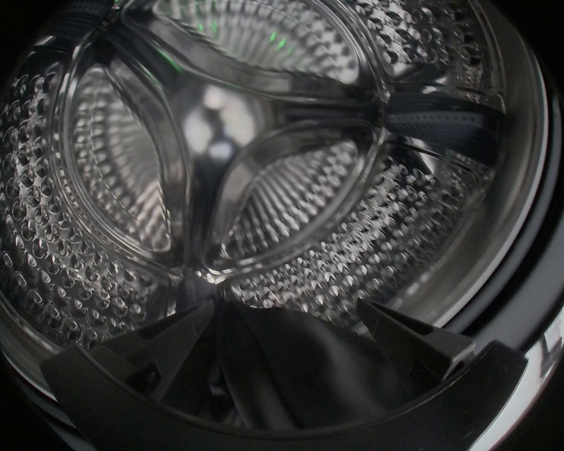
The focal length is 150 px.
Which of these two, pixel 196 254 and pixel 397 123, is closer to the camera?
pixel 397 123

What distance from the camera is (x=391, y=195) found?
0.21m

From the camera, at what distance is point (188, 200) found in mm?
171

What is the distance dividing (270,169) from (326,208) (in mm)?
144

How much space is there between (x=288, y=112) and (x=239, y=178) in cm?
9.6

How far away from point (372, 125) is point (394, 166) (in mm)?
78

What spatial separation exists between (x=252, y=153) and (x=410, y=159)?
0.23 metres

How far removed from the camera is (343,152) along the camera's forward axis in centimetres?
23.1

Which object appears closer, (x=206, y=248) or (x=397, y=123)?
(x=397, y=123)

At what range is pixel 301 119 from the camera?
0.16 metres

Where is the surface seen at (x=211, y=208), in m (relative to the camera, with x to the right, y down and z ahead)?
(-0.093, -0.022, 0.189)

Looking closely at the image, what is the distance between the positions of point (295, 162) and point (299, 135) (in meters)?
0.04

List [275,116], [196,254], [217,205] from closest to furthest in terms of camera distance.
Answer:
[275,116] → [217,205] → [196,254]

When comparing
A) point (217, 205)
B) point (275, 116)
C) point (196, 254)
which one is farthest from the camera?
point (196, 254)

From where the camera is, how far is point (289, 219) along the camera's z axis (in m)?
0.28

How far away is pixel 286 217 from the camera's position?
10.92 inches

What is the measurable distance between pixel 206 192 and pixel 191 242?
0.09 meters

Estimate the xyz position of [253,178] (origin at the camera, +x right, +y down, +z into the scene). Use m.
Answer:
(-0.036, -0.060, 0.188)

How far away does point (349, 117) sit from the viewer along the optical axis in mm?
184

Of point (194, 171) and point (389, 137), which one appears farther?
point (389, 137)

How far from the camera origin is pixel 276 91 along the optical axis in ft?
0.42

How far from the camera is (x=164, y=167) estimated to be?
14.1cm

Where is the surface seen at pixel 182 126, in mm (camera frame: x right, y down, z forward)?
(-98, -98, 118)
